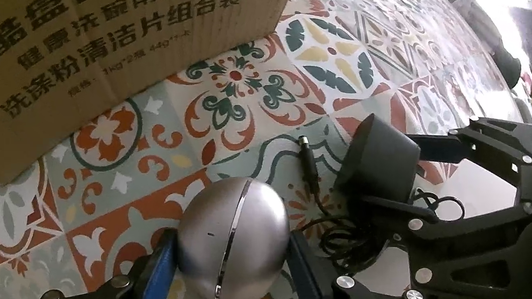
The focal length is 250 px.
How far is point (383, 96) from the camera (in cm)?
17.1
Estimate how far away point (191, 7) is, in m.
0.100
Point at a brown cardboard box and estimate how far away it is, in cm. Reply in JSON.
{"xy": [51, 10], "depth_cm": 5.5}
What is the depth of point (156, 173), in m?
0.133
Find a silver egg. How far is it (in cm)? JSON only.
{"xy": [233, 232], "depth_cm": 10.0}
